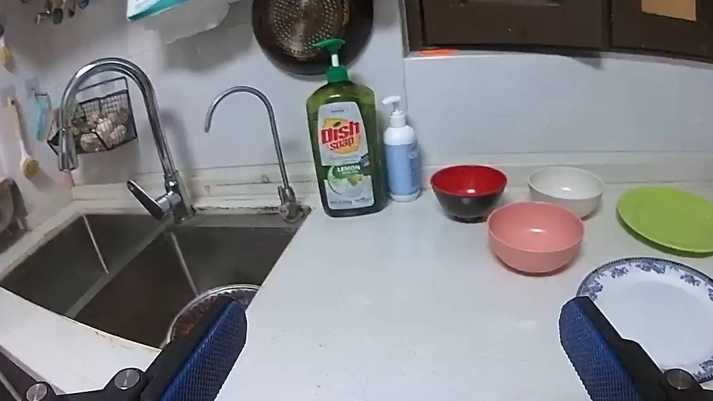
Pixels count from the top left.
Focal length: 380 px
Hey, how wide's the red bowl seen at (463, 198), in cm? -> roughly 10.0 centimeters
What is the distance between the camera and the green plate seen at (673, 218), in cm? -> It's 52.9 centimeters away.
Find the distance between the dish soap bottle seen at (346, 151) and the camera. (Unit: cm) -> 60.0 centimeters from the camera.
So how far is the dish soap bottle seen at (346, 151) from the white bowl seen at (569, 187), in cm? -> They're about 38.7 centimeters apart.
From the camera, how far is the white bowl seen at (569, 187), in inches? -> Roughly 24.5 inches.
